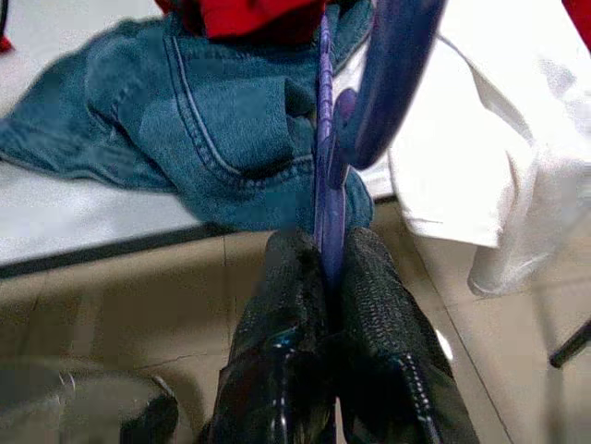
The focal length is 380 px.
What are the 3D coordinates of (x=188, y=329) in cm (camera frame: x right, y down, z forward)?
(-26.6, 28.0, 93.2)

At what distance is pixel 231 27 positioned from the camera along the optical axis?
250 mm

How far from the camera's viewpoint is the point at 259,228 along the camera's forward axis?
0.199 m

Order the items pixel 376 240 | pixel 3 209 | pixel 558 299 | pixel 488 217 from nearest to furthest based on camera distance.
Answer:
pixel 376 240 → pixel 488 217 → pixel 3 209 → pixel 558 299

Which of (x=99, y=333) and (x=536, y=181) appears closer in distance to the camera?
(x=536, y=181)

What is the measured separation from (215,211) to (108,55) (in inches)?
6.63

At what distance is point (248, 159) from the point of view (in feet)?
0.616

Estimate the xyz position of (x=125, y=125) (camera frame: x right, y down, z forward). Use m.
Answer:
(-0.112, -0.061, 0.244)

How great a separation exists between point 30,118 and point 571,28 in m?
0.399

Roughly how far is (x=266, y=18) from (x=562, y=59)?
200 mm

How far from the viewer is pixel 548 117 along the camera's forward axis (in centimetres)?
24.1

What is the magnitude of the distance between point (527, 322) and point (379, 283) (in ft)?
3.302

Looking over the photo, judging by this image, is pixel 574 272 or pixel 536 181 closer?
pixel 536 181

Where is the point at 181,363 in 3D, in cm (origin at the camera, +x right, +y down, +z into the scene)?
(-27.3, 34.8, 89.2)

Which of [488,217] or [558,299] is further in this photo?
[558,299]

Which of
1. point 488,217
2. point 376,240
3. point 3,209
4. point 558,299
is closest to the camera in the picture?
point 376,240

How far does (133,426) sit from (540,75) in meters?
0.509

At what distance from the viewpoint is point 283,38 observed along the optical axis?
0.258m

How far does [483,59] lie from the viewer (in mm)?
233

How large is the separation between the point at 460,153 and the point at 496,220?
0.045 metres

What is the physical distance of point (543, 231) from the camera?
0.264m

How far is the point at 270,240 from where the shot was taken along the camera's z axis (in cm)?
8.2

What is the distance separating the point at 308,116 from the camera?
8.83 inches
